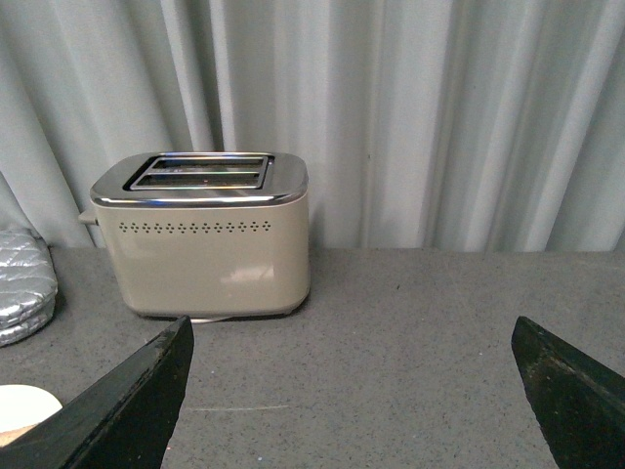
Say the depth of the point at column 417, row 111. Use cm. Looks like 55.8 centimeters.
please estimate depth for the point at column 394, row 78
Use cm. About 55.5 centimeters.
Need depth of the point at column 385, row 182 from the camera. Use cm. About 64.2 centimeters from the camera.
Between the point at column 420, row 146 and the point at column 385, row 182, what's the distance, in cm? approx 8.7 centimeters
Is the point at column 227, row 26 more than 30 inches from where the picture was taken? no
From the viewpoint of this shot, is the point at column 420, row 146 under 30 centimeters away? no
